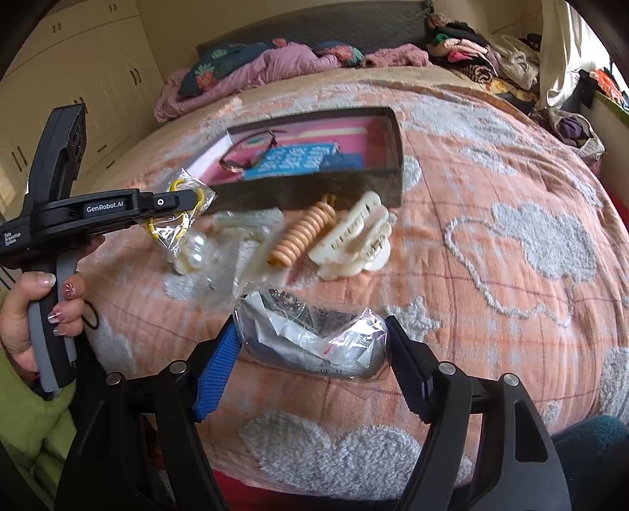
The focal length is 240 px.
The spot at pixel [159, 352]: more than 0.3m from the lens or not?
no
Camera distance of the spot at pixel [235, 382]?
0.141m, roughly.
How far is the orange spiral coil near [303, 236] located from the spot at pixel [227, 72]?
The distance is about 1.606m.
Work out how far the spot at pixel [368, 193] is from the spot at pixel [235, 382].
My estimate is 0.172m.
In the actual world, the spot at pixel [159, 327] is how far from the spot at pixel [367, 363]?
Close to 0.183m.
